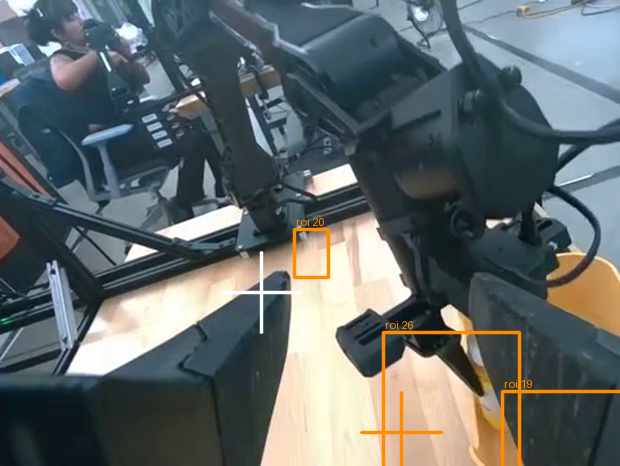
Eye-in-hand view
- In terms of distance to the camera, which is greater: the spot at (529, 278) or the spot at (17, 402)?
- The spot at (529, 278)
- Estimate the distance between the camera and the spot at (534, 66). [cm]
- Approx. 323.1 cm
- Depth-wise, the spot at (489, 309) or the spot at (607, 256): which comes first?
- The spot at (489, 309)
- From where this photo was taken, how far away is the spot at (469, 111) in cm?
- Approx. 19.2 cm
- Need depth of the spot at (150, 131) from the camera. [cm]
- Approx. 217.3 cm
